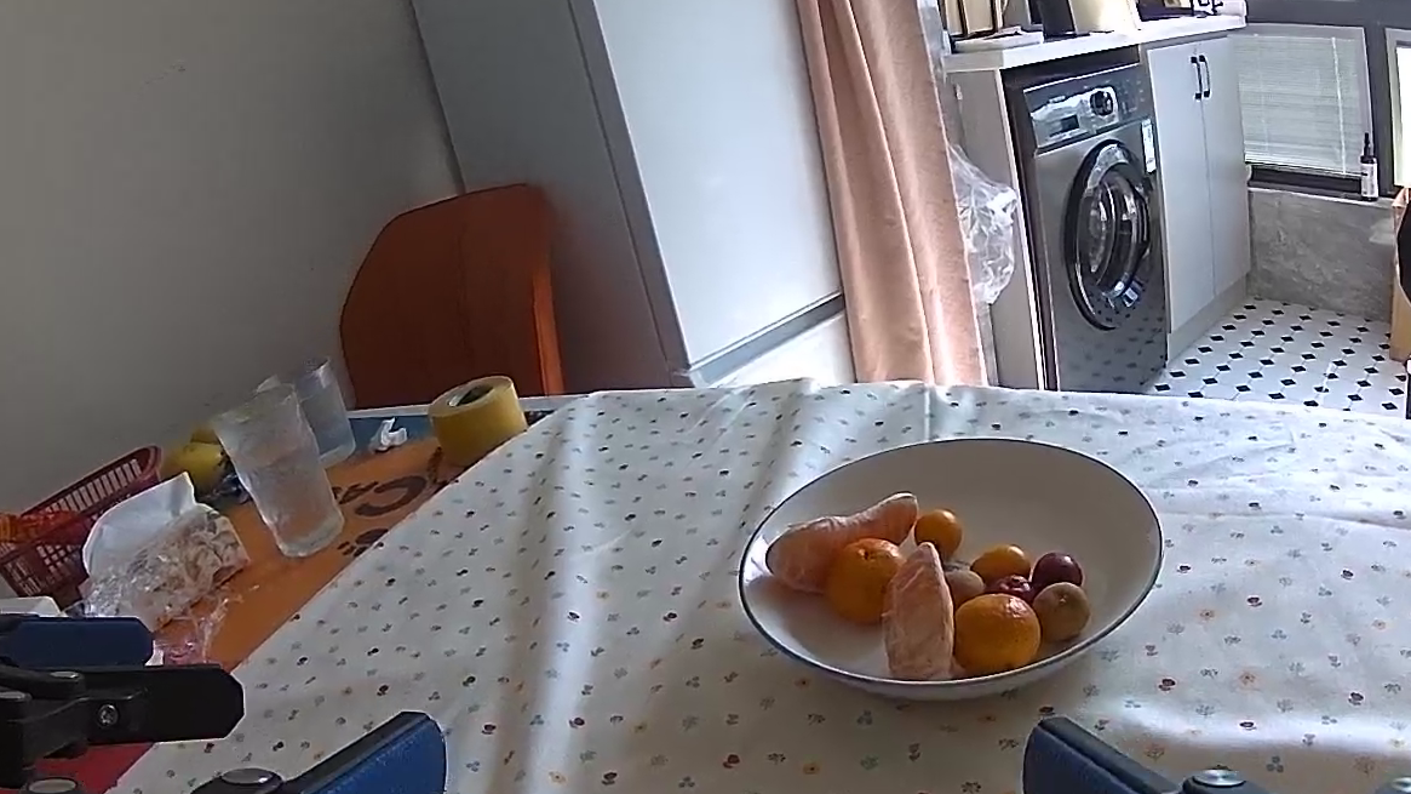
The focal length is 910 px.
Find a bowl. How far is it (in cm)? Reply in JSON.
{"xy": [1009, 489], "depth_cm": 48.0}
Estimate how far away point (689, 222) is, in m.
1.21
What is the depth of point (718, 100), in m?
1.19
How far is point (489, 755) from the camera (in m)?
0.42
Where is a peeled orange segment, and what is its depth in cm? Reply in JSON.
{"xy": [801, 554], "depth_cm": 43.9}
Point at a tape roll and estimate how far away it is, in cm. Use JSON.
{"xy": [477, 418], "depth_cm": 74.0}
